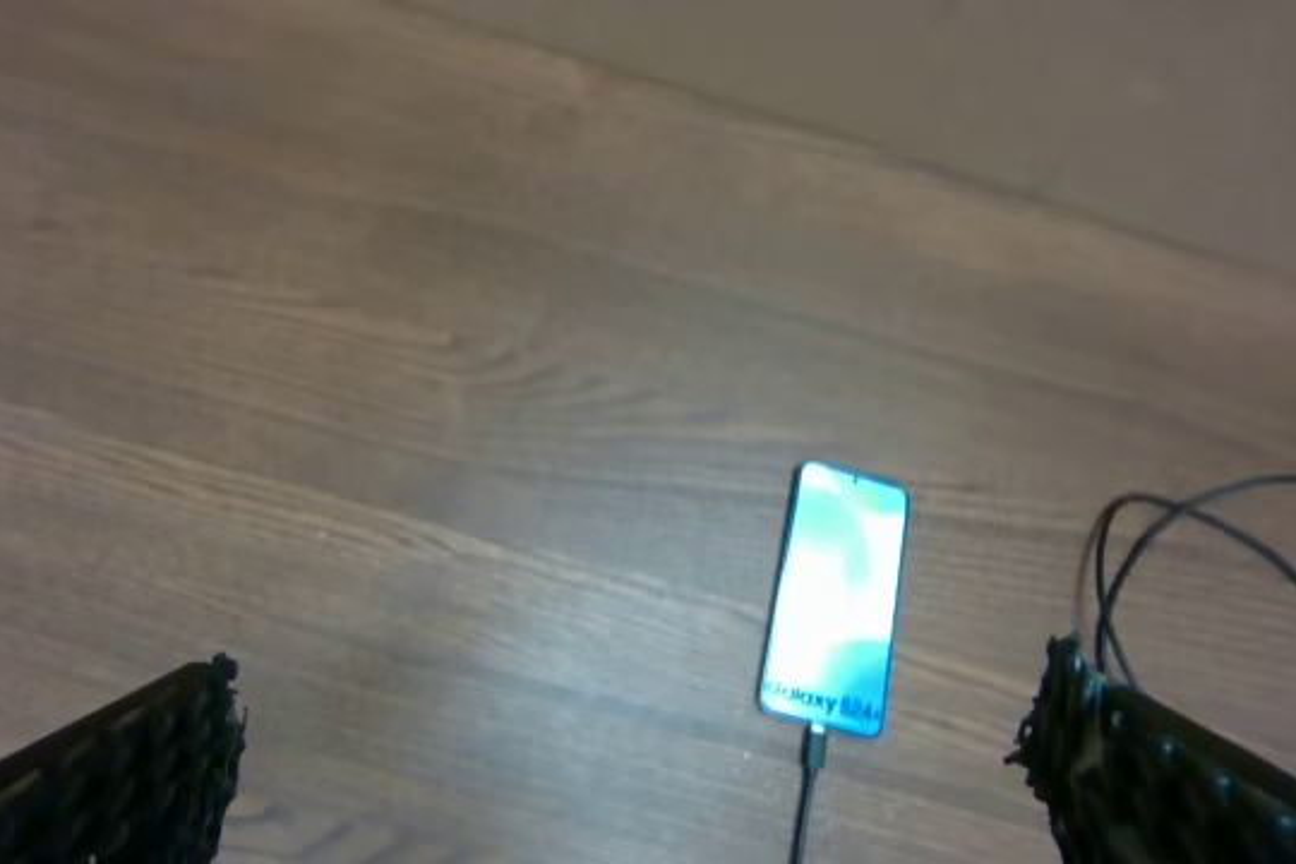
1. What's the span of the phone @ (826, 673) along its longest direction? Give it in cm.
About 15.6 centimeters, I think.
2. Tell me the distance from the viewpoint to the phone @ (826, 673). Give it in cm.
I'd estimate 46.0 centimeters.
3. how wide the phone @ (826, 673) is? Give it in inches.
Around 3.0 inches across.
